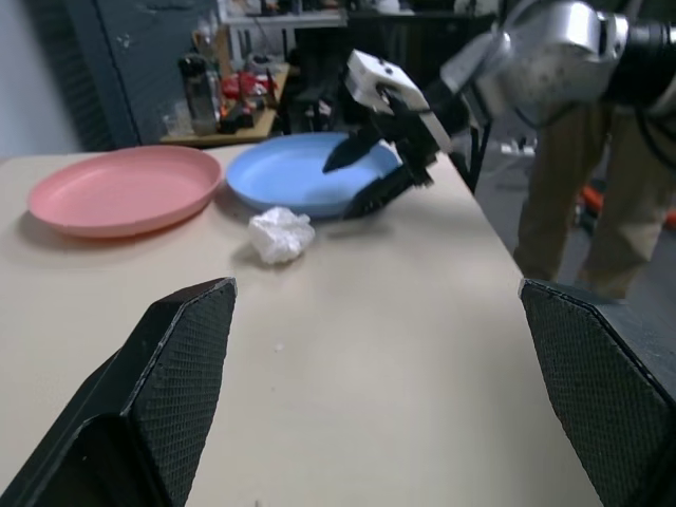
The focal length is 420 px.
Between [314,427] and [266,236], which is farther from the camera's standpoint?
[266,236]

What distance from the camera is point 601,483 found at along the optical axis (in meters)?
0.071

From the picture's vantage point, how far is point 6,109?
0.828 m

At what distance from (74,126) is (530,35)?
3.556 feet

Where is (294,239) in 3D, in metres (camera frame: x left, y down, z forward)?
(0.038, -0.014, 0.356)

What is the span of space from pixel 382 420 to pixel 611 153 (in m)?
1.054

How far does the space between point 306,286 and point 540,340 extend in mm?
254

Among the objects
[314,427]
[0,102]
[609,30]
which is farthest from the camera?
[0,102]

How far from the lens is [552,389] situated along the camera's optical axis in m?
0.087

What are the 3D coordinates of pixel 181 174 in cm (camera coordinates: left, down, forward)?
(19.2, -9.9, 50.6)

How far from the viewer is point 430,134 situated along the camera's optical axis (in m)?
0.365

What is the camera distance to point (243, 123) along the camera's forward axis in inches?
47.12

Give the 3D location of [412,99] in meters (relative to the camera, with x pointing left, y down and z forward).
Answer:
(-0.062, -0.131, 0.348)

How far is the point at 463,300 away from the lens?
31.5cm

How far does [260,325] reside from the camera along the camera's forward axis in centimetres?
30.1

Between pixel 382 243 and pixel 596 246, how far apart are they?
967 mm

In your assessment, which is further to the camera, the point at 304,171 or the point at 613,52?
the point at 304,171

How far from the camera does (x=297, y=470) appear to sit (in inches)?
8.34

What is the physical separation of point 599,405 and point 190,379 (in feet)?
0.233

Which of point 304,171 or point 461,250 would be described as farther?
point 304,171

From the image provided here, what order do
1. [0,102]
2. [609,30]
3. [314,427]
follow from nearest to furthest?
[314,427] < [609,30] < [0,102]

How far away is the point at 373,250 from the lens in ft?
1.229

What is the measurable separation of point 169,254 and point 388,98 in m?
0.237
